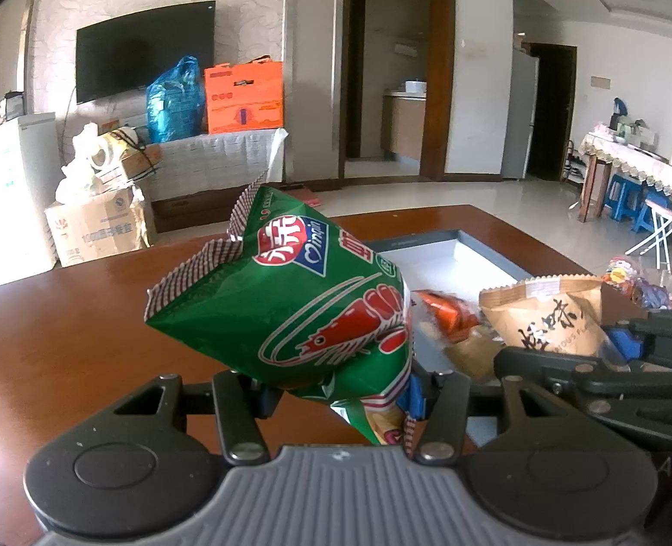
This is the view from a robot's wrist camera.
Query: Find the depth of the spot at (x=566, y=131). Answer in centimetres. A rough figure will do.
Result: Looks like 318 centimetres.
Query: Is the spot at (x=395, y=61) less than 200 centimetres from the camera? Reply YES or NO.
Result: NO
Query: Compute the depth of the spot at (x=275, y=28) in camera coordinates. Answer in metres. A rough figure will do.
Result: Depth: 1.61 metres.
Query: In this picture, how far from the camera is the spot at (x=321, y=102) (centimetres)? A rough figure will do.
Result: Its depth is about 195 centimetres.
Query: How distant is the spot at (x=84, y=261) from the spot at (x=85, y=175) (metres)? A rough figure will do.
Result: The distance is about 0.39 metres.
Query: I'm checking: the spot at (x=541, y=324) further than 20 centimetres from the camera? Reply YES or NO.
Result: NO
